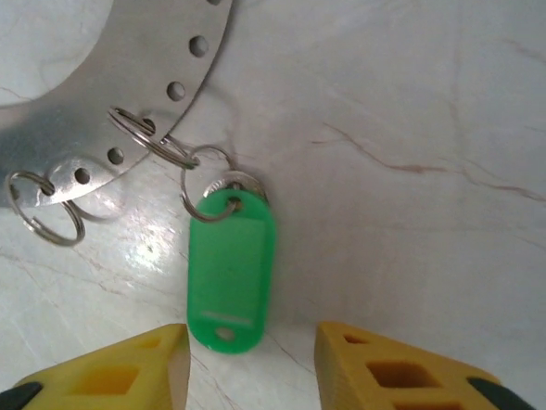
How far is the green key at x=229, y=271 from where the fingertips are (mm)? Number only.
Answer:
19
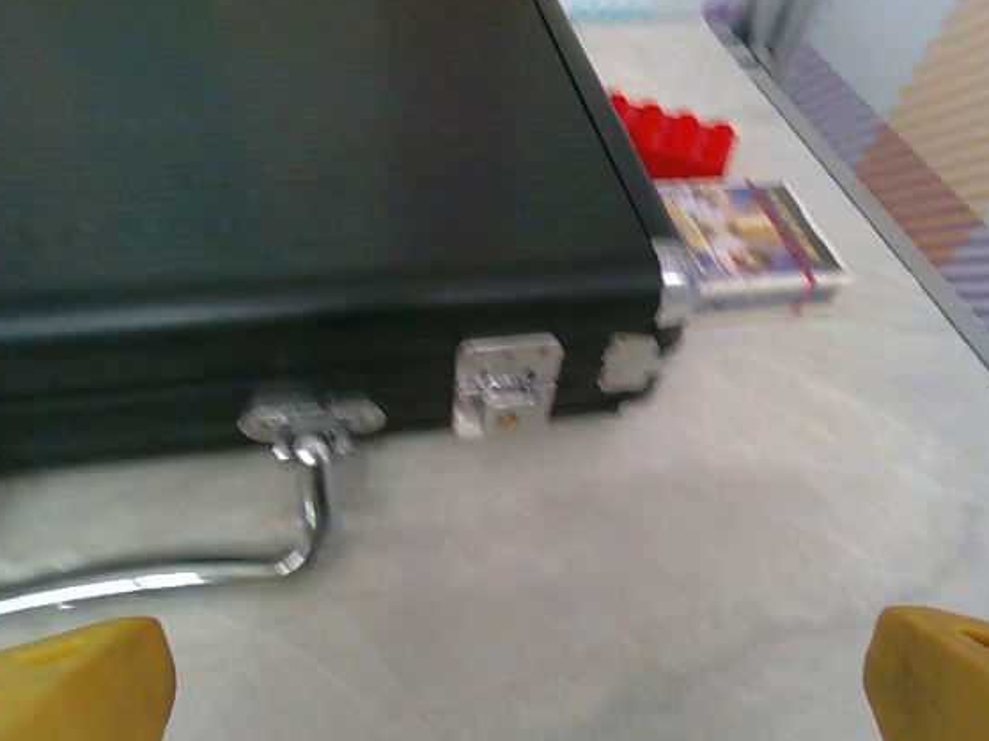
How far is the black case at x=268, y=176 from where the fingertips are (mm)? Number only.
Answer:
144
